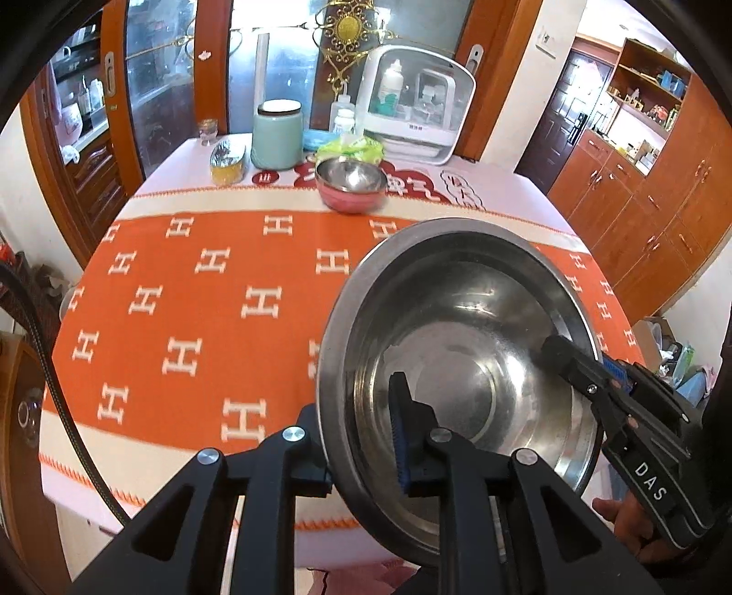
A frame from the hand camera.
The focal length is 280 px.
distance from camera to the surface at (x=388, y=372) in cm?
13.5 cm
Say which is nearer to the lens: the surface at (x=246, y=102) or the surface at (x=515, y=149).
The surface at (x=246, y=102)
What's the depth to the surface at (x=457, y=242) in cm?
12.2 cm
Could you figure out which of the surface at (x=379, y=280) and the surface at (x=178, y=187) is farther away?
The surface at (x=178, y=187)
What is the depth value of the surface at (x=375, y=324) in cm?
12.2 cm
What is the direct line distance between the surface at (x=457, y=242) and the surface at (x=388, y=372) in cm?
7.0 cm
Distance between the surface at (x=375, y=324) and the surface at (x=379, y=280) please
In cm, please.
2.6 cm
